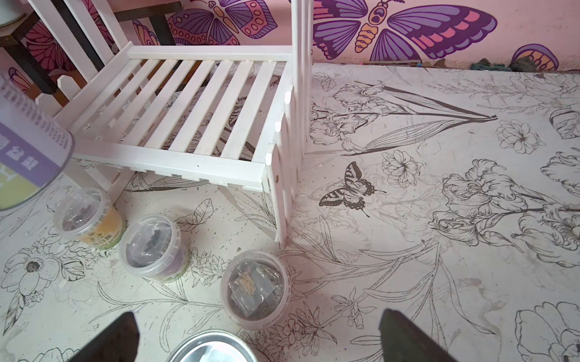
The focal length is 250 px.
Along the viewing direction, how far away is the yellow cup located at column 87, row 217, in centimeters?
30.2 centimeters.

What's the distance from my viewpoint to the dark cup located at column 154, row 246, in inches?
10.9 inches.

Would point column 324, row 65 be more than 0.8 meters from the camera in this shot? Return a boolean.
False

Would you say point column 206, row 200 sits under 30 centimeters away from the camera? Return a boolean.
False

